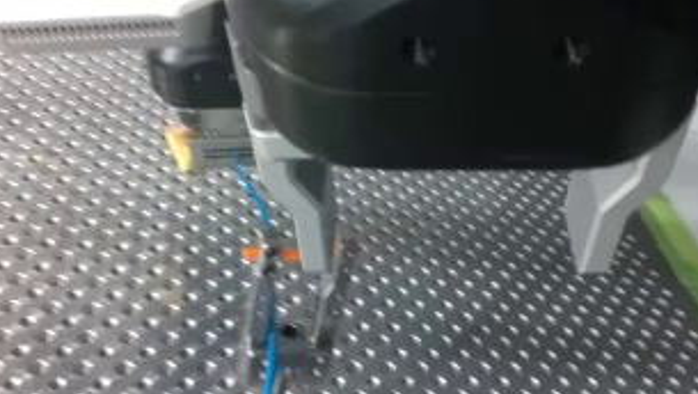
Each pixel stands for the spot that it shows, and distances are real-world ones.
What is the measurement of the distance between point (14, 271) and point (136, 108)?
0.186 m

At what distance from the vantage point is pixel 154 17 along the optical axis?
269 millimetres

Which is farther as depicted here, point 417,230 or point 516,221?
point 516,221

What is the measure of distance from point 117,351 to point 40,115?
0.225 m

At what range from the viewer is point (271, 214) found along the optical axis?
48.1 cm

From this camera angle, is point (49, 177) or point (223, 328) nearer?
point (223, 328)

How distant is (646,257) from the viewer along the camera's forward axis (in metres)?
0.531

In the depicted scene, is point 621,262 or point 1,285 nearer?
point 1,285

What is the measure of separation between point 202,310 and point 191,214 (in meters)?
0.084

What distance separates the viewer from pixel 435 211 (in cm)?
52.3

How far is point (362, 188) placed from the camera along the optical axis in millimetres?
527

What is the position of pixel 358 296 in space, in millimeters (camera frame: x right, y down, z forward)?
(6, 63, 437)

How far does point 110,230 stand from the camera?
441mm

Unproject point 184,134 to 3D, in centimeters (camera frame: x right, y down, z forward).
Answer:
(-9.5, -3.6, 41.2)

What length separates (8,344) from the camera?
0.363m

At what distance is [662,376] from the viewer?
1.414 feet

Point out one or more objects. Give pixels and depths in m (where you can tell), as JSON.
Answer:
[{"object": "connector", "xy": [181, 150], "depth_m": 0.417}, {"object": "blue cable", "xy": [268, 367]}]

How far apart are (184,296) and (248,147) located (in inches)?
3.70
